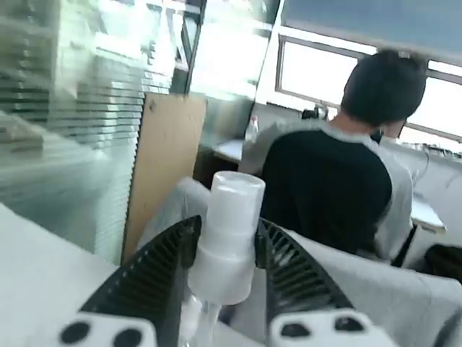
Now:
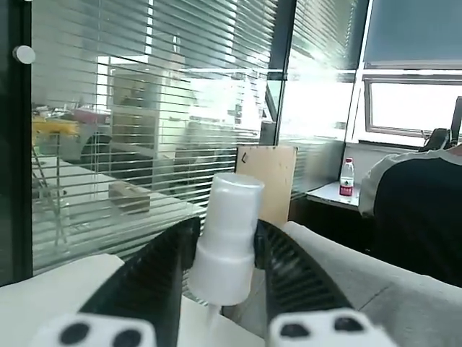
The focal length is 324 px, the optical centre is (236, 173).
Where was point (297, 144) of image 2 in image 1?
[207, 97]
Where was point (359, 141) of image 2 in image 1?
[267, 103]
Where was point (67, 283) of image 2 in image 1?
out of view
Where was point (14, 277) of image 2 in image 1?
out of view
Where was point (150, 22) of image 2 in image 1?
out of view
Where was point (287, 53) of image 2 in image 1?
out of view
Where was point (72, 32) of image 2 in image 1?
out of view
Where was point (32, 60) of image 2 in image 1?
out of view
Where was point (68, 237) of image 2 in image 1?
out of view
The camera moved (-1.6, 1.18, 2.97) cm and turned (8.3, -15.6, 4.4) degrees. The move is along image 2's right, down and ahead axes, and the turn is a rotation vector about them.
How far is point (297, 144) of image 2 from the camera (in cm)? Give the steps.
Match in image 1: (207, 97)
Lens distortion: small
Without the rotation = (207, 97) rotated by (-8.3, 15.6, -4.4) degrees = (292, 144)
Disparity in x = 292 - 297 = -5 px, too small to triangulate
Depth by eye ≈ 149.0 cm
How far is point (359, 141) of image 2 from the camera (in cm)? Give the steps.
Match in image 1: (267, 103)
Lens distortion: small
Without the rotation = (267, 103) rotated by (-8.3, 15.6, -4.4) degrees = (355, 143)
Disparity in x = 355 - 359 = -4 px, too small to triangulate
Depth by eye ≈ 208.7 cm
